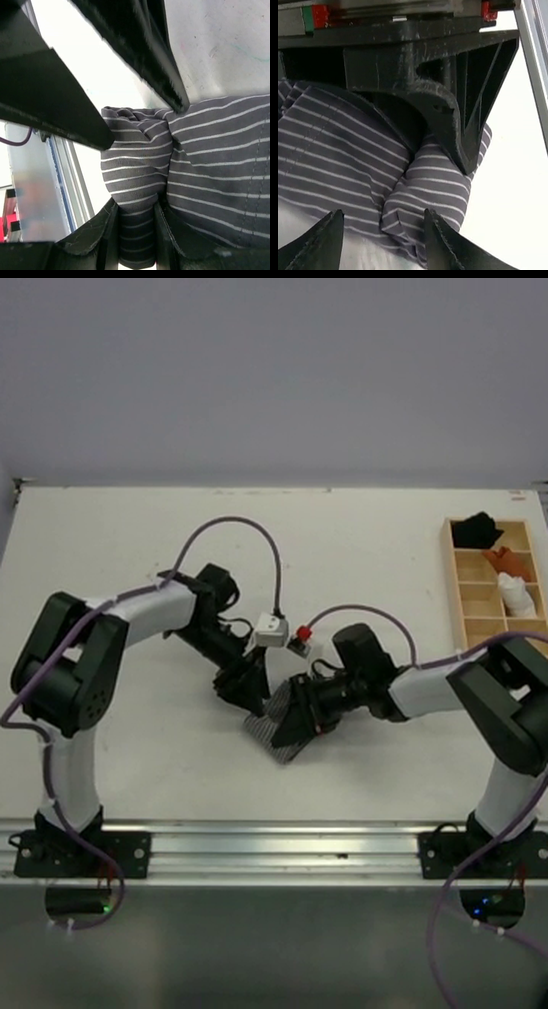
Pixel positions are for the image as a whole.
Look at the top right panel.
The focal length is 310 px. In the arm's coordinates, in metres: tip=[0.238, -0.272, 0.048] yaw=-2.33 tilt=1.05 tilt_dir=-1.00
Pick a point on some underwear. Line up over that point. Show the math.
Underwear: at (342, 160)
Where the gripper would land: (368, 213)
Error right in the image ~ -0.016 m
Error up in the image ~ 0.029 m
Image right, in the arm's axes = (cos(yaw), sin(yaw)) = (cos(-2.33), sin(-2.33)) = (-0.688, -0.725)
Image up, in the arm's axes = (-sin(yaw), cos(yaw)) = (0.725, -0.688)
Move = error right * image right + error up * image up = -0.016 * (-0.688, -0.725) + 0.029 * (0.725, -0.688) = (0.032, -0.008) m
Target = tip + move = (0.238, -0.272) + (0.032, -0.008) = (0.270, -0.280) m
Length of the move = sqrt(0.032**2 + (-0.008)**2) = 0.033 m
Lined up before the move (within 0.02 m)? 0.033 >= 0.02, so no
